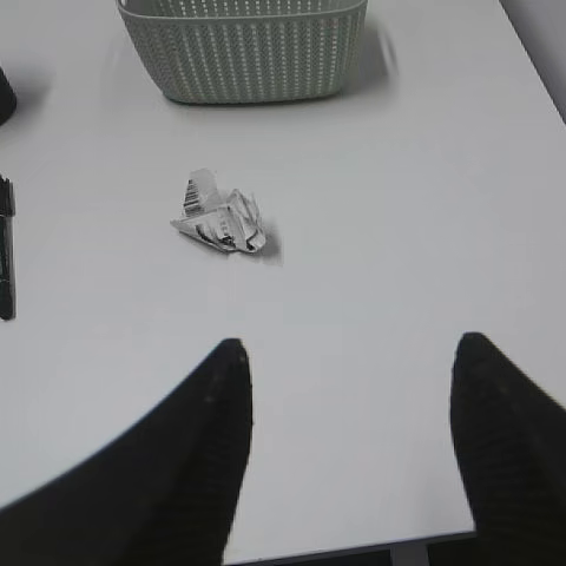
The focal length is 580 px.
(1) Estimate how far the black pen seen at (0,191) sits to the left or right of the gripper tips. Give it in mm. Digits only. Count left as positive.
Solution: 265
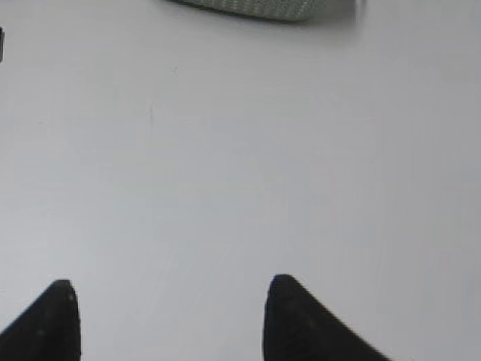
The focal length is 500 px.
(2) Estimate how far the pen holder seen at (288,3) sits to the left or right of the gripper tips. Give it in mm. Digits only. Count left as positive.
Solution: -113
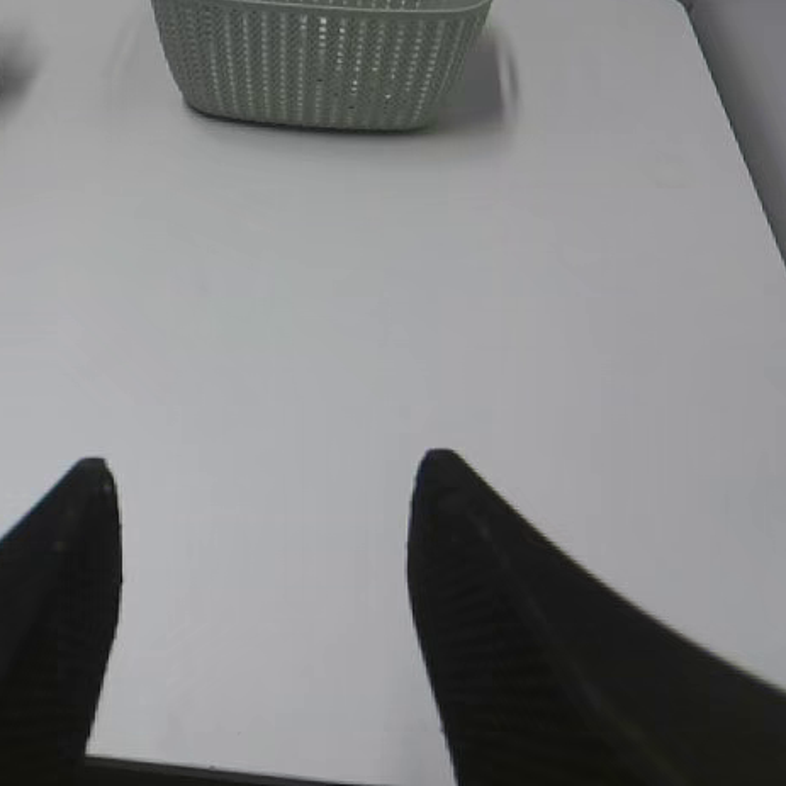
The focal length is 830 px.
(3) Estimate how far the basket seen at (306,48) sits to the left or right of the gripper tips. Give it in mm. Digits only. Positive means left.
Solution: -29
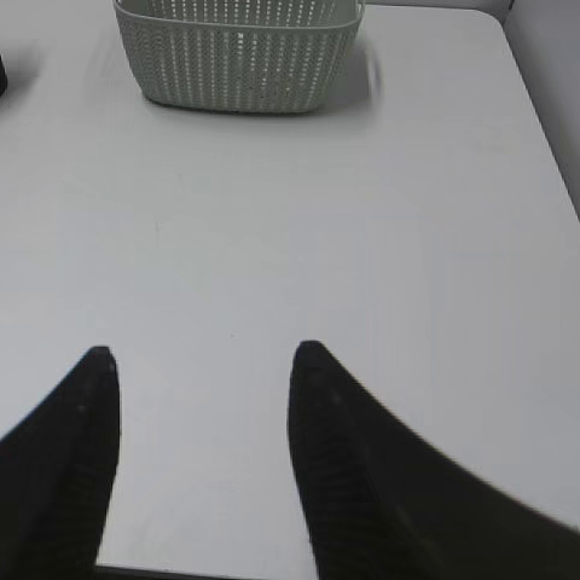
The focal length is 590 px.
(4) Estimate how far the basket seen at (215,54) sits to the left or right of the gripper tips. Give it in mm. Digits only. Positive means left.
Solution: -14
